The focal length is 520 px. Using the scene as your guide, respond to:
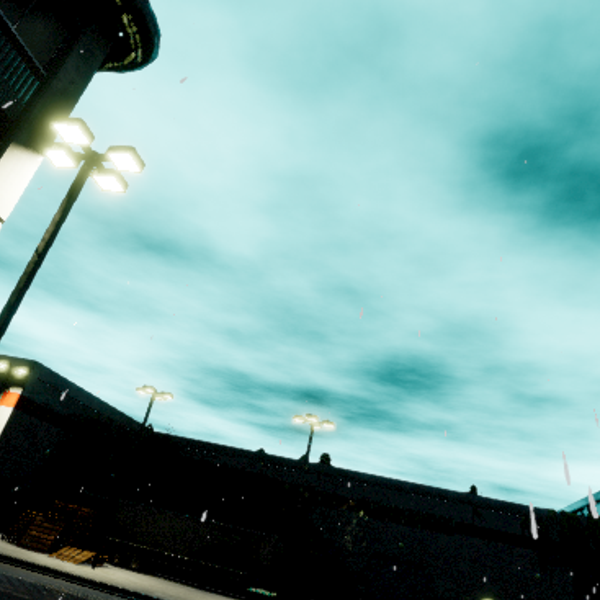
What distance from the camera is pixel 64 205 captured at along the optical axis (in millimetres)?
11497

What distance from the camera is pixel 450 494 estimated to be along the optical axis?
51998 mm

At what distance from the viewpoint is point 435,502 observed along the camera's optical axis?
5212cm

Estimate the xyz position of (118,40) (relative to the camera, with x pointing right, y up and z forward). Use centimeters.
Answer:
(-508, 733, 1366)

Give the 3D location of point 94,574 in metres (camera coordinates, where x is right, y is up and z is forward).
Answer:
(-10.56, -13.61, 29.27)

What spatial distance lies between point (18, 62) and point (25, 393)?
1337 inches

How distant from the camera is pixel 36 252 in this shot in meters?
11.0

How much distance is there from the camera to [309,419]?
106 feet

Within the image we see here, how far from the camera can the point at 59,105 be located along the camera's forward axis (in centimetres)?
1174

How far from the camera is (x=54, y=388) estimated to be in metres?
42.8

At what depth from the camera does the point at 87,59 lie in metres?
12.3

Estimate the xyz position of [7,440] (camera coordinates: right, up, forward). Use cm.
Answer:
(-2068, -941, 3894)

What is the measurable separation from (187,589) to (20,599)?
15.4 m

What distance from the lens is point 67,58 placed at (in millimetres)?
11689
